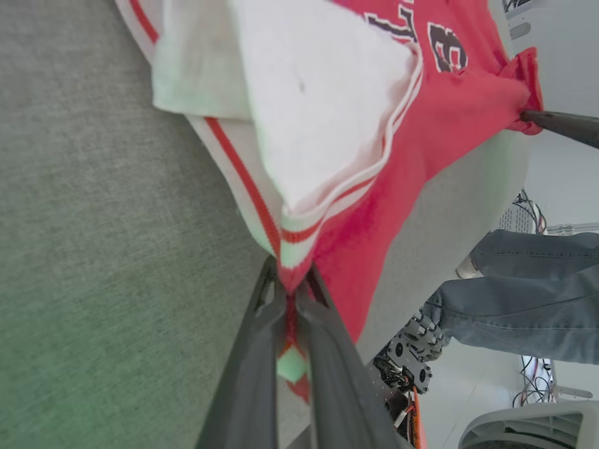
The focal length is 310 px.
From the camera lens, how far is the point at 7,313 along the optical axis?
3.25 inches

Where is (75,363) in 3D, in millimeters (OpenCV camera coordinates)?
(-70, 44, 94)

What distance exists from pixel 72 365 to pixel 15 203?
52mm

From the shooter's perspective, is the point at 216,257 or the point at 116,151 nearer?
the point at 116,151

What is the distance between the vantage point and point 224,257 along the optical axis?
0.122 meters

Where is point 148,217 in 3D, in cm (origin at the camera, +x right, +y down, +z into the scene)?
(-5.2, -0.2, 10.4)

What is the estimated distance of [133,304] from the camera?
103mm

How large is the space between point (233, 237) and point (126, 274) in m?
0.040

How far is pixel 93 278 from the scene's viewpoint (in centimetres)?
9.5

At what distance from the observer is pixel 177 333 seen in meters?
0.113

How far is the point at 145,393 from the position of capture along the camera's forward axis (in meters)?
0.108

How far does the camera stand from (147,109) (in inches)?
4.06

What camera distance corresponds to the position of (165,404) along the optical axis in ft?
0.371

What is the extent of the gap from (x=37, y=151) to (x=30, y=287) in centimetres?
4.0

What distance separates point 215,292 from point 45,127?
3.06 inches

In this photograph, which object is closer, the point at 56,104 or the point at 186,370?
the point at 56,104

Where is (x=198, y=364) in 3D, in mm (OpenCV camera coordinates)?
(-39, 54, 120)

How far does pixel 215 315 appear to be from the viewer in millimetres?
122

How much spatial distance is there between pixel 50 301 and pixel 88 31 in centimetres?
8.6

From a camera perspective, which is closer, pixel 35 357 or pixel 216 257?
pixel 35 357

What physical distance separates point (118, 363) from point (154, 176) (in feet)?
0.211
